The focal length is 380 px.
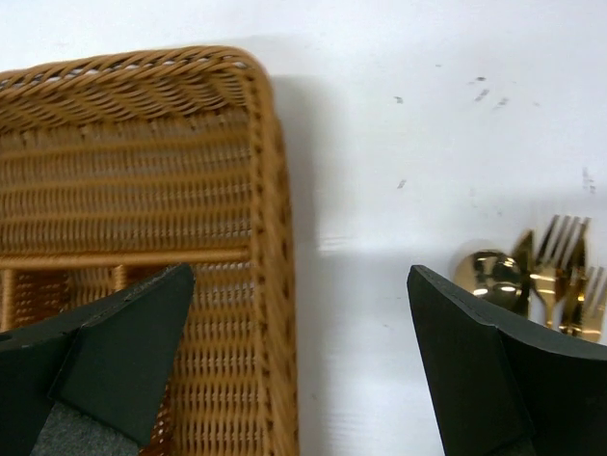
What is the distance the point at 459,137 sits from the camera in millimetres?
253

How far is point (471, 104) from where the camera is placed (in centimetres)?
25.3

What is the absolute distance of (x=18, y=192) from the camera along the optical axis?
12.35 inches

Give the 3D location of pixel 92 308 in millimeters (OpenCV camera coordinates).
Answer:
(-54, 21, 98)

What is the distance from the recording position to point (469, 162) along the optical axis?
9.89 inches

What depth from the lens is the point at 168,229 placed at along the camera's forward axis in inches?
11.36

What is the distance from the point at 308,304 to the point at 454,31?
0.710 feet

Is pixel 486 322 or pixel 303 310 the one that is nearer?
pixel 486 322

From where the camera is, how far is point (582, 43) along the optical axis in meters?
0.240

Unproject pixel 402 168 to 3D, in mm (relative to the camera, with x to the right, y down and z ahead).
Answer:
(69, -41, 260)

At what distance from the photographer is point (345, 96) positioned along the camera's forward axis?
0.271 meters

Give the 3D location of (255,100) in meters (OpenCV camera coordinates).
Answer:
(-0.028, -0.074, 0.221)

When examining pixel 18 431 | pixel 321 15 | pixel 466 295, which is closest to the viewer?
pixel 18 431

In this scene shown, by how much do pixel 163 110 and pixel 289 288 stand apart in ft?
0.532

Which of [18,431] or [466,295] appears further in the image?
[466,295]

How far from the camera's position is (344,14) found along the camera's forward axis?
27.4cm

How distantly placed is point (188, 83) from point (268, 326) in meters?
0.165

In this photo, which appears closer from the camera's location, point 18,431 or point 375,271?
point 18,431

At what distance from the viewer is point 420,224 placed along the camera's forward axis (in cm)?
25.6

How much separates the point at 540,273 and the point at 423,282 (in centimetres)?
15.4

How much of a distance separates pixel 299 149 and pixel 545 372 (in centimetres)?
23.4

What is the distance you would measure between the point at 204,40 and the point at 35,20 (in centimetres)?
16.1

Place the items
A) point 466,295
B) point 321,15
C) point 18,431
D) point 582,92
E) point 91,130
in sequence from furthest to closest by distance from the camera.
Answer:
point 91,130 → point 321,15 → point 582,92 → point 466,295 → point 18,431
